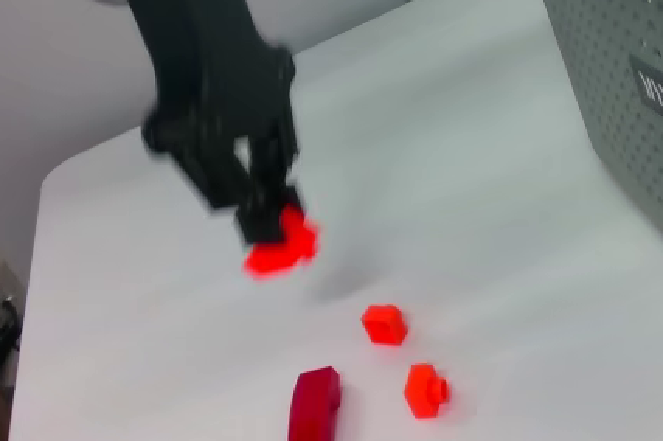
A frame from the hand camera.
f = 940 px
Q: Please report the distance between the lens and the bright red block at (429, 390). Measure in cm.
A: That's 37.7 centimeters.
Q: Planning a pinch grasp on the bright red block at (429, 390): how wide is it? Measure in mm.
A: The bright red block at (429, 390): about 19 millimeters.
